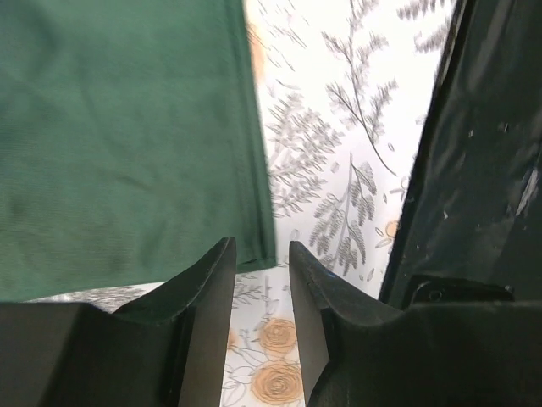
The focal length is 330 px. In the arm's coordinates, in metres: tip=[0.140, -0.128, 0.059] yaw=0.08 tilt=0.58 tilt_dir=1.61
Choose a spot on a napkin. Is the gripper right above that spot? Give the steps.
Napkin: at (119, 136)
Going straight down, the gripper lands at: (259, 212)
Gap right in the picture ≈ -0.077 m
Gap up in the picture ≈ 0.043 m
Picture right, in the arm's axes = (cos(yaw), sin(yaw)) = (cos(0.08), sin(0.08)) = (0.997, 0.080)
Picture up, in the arm's axes = (-sin(yaw), cos(yaw)) = (-0.080, 0.997)
Move = gap right × picture right + gap up × picture up = -0.077 × (0.997, 0.080) + 0.043 × (-0.080, 0.997) = (-0.080, 0.037) m
Target = tip + move = (0.140, -0.128) + (-0.080, 0.037) = (0.060, -0.091) m
Length of the move = √((-0.080)² + 0.037²) = 0.088 m
Lined up (within 0.02 m)? 0.088 ≥ 0.02, so no
